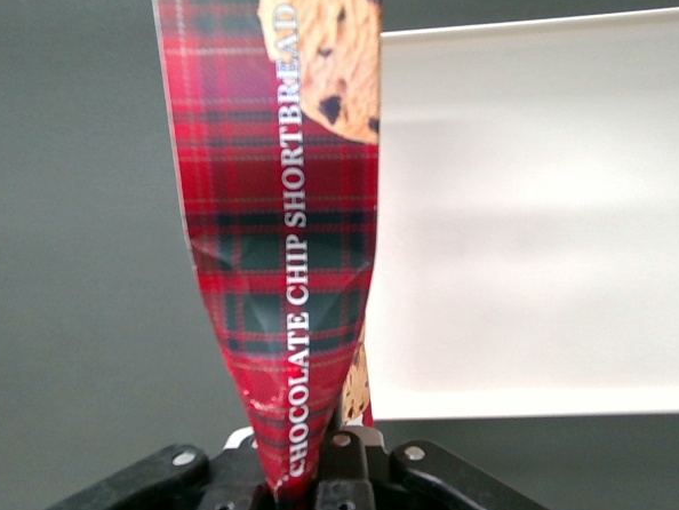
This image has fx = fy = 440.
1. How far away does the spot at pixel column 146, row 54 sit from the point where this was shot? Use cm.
Around 30.2 centimeters.
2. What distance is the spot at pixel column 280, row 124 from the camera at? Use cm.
That's 6.8 centimeters.
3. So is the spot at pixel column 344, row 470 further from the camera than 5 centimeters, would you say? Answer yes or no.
yes
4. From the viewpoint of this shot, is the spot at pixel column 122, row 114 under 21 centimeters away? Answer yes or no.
no
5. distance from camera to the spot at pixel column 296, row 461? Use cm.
About 8.6 centimeters.
